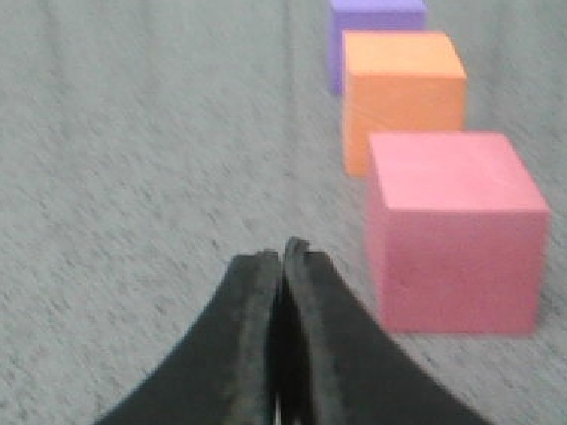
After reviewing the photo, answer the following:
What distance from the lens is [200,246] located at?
351mm

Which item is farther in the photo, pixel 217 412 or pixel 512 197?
pixel 512 197

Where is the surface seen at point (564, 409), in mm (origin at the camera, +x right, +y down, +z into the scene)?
(100, 69, 274)

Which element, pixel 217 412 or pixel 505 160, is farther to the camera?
pixel 505 160

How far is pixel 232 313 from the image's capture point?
10.1 cm

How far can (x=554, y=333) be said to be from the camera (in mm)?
305

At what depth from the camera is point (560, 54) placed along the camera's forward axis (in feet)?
1.807

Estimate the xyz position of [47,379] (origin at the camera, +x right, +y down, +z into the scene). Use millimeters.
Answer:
(-88, 62, 283)

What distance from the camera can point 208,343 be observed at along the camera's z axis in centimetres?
9.2

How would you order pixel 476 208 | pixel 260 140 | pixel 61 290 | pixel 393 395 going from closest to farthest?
pixel 393 395 → pixel 476 208 → pixel 61 290 → pixel 260 140

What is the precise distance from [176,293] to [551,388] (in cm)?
15.3

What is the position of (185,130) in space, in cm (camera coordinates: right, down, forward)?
(-6.0, -5.0, 44.8)

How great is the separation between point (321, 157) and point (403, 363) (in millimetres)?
340

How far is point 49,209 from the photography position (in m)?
0.376

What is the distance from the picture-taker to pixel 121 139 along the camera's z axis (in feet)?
1.436

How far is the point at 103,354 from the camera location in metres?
0.294

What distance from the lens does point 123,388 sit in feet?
0.915

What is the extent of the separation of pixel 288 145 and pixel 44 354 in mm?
193

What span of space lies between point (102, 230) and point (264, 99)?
16.7cm

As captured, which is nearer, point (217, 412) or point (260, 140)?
point (217, 412)

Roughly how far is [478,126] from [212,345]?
392 mm

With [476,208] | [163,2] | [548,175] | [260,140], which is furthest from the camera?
[163,2]

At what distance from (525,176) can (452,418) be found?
0.237 m
